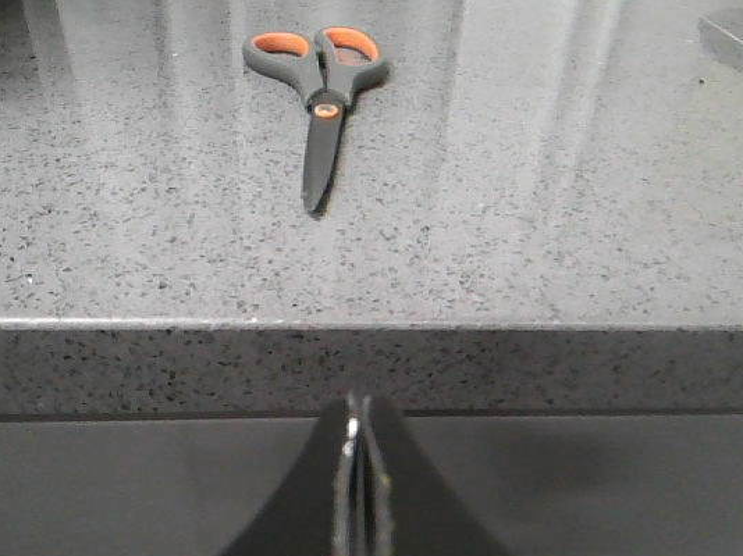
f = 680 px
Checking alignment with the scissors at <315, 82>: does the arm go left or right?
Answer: Left, I think.
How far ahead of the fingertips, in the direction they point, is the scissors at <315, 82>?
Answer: Close to 257 mm.
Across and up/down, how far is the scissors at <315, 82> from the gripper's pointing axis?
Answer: The gripper should go 19 mm to the left and 35 mm up.
